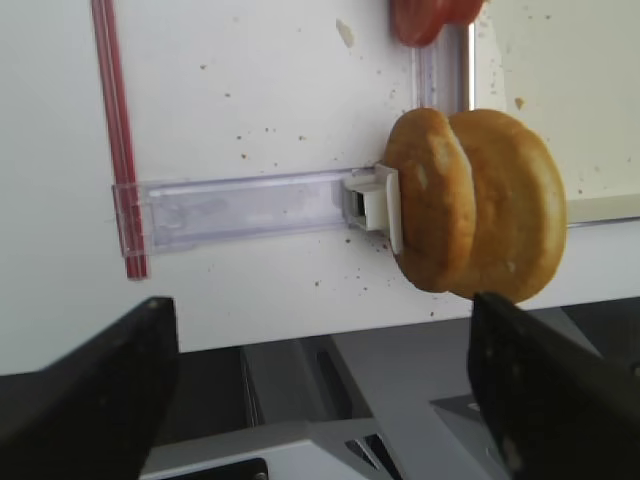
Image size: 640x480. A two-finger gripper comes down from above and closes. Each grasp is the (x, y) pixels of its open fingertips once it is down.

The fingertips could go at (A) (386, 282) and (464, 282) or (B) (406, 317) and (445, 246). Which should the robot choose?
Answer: A

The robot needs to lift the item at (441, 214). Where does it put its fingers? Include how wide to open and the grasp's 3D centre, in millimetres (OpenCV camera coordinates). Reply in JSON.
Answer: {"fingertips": [[378, 267], [484, 184]], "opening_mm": 62, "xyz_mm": [51, 4, 226]}

